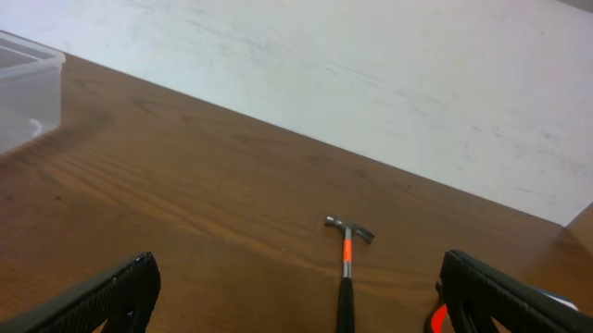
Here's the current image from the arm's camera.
**Question:** how far away is the spot at pixel column 460, row 123 from the spot at pixel column 425, row 137
(A) 24 millimetres
(B) 64 millimetres
(C) 39 millimetres
(D) 14 millimetres
**Answer:** (B)

**Question:** Farther one, the spot at pixel column 439, row 47 or the spot at pixel column 399, row 268?
(A) the spot at pixel column 399, row 268
(B) the spot at pixel column 439, row 47
**Answer:** (B)

**Question:** Can you tell how far the spot at pixel column 425, row 137 is from the camera?
(A) 382 millimetres
(B) 579 millimetres
(C) 252 millimetres
**Answer:** (B)

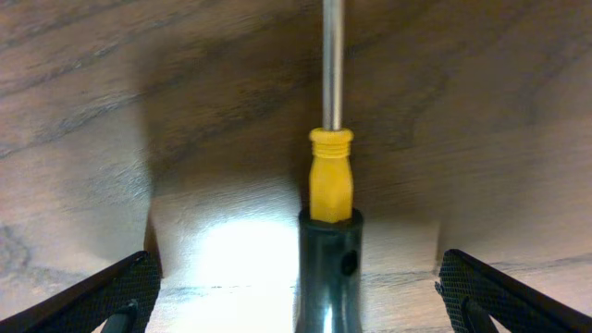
**Question:** how far away is the spot at pixel column 335, row 202 from the spot at pixel column 453, row 71
(A) 23 millimetres
(B) 33 millimetres
(C) 48 millimetres
**Answer:** (C)

**Question:** Can you tell how far the spot at pixel column 295, row 177 is from the camera?
(A) 54 millimetres
(B) 34 millimetres
(C) 88 millimetres
(D) 21 millimetres
**Answer:** (C)

